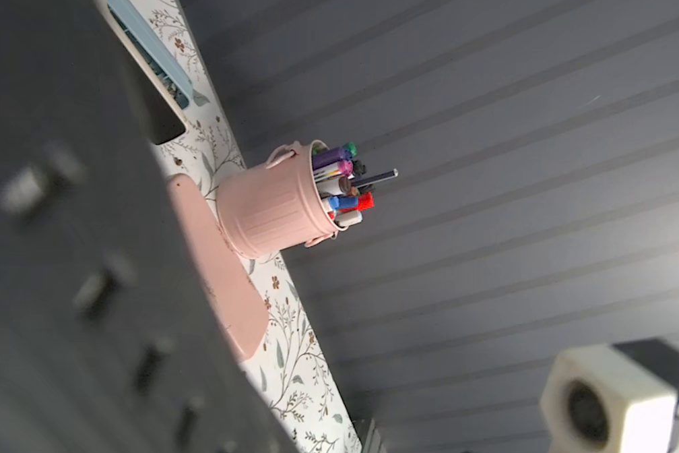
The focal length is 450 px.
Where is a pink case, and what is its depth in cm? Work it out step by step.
Position in the image: (230, 291)
Opposite edges: (177, 175), (258, 348)
Apparent size = sqrt((258 - 177)^2 + (348 - 175)^2) = 191 px
True size: about 16.4 cm
Depth = focal length * true size / apparent size = 450 * 16.4 / 191 = 38.6 cm
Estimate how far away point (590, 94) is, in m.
0.504
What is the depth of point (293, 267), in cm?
66.4
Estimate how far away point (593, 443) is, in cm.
15.6
